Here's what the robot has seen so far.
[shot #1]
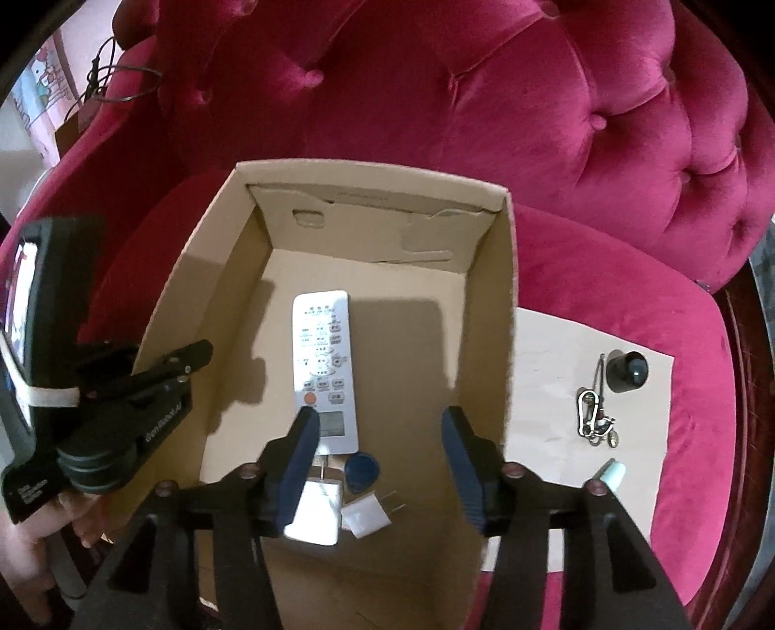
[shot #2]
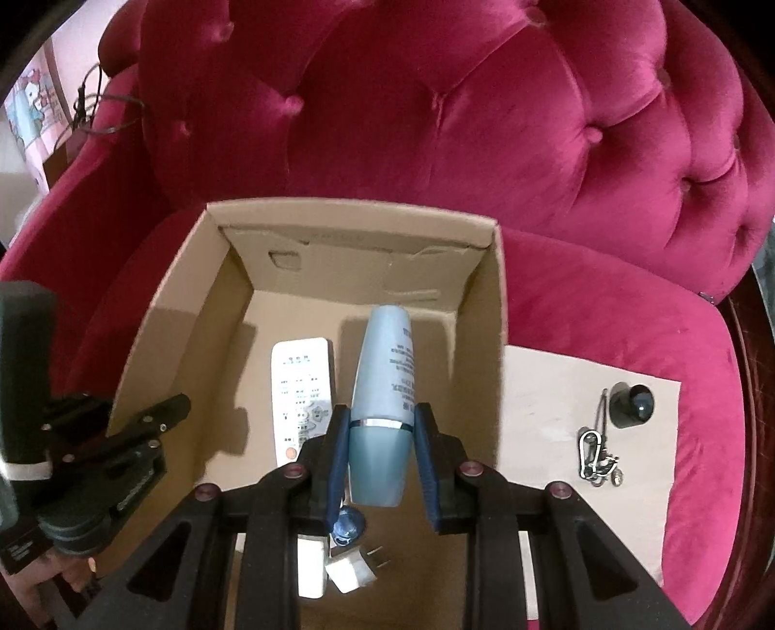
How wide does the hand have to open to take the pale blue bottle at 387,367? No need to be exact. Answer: 24 mm.
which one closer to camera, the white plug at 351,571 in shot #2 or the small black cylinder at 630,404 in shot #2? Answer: The white plug.
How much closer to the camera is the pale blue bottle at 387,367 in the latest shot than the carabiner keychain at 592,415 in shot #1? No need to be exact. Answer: 102 mm.
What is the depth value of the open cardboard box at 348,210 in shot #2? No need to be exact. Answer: 178 mm.
